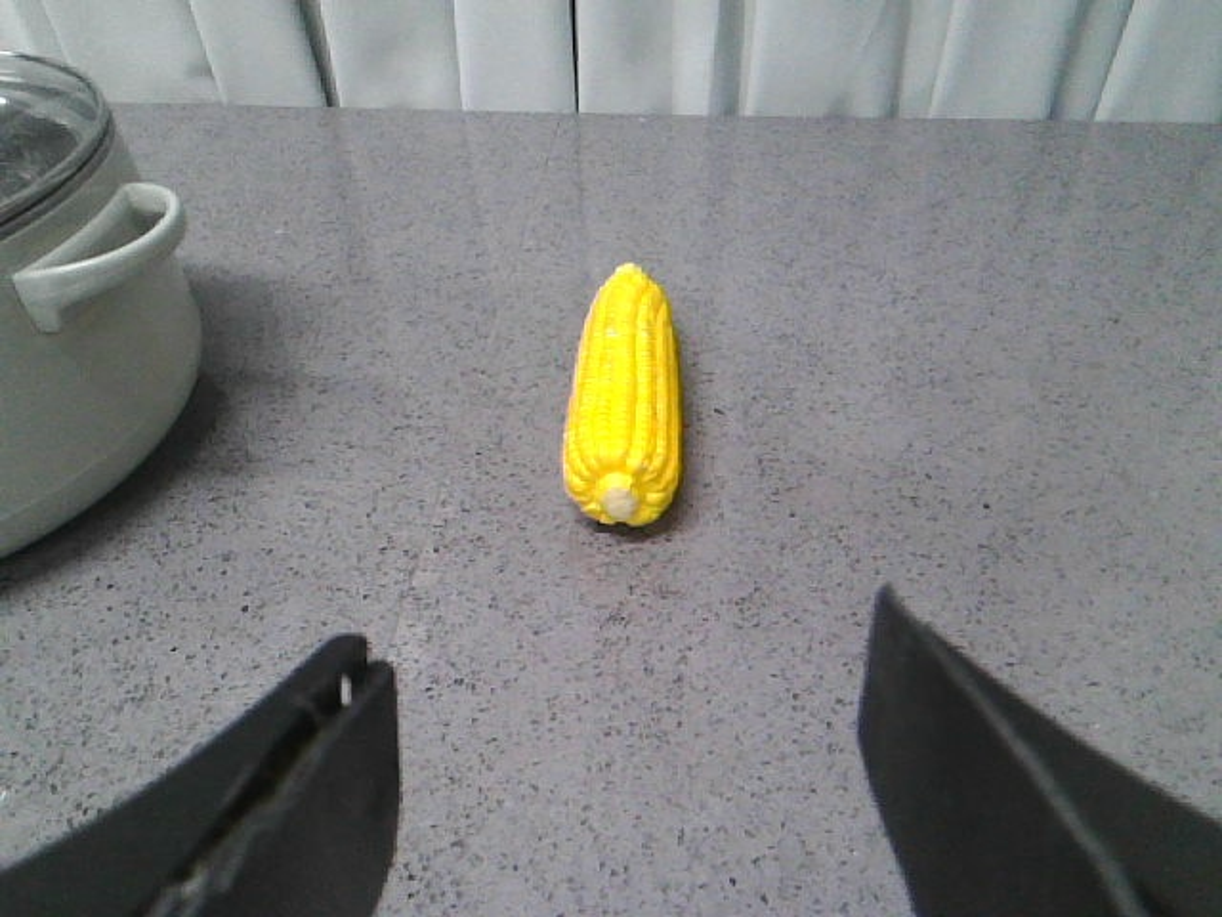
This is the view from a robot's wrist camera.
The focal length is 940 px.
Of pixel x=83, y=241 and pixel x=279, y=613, pixel x=83, y=241 is higher.
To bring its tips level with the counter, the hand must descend 19.0 cm.
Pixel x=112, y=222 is 11.7 cm above the counter.
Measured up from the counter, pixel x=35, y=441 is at 6.0 cm.
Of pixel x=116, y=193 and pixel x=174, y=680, pixel x=174, y=680 is lower.
